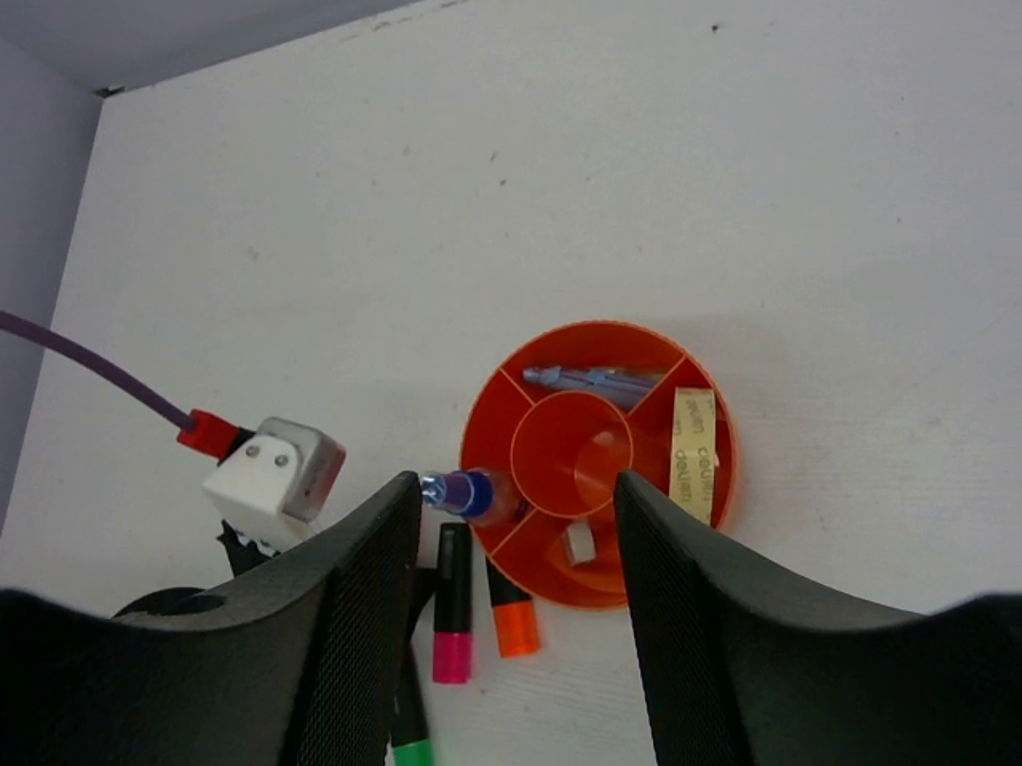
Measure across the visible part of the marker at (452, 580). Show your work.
Real size ≈ 10.3 cm
Endpoints: (451, 683), (453, 524)
Size in the image = sqrt((453 - 451)^2 + (683 - 524)^2) = 159 px
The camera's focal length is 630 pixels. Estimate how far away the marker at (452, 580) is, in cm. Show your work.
Depth = focal length * real size / size in the image = 630 * 10.3 / 159 = 40.8 cm
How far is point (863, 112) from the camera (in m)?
0.400
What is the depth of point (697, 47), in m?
0.457
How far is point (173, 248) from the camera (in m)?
0.650
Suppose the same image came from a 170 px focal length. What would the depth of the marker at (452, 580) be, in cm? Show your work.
Depth = focal length * real size / size in the image = 170 * 10.3 / 159 = 11.0 cm
